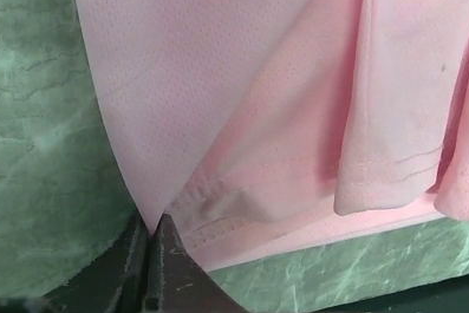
[request] Still short of the pink t-shirt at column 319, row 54 after the jaws advance 1.7 centimetres straight ahead?
[reply] Yes.
[request] What side-to-side motion aligns the claw with the pink t-shirt?
[reply] Right: 5.0 centimetres.
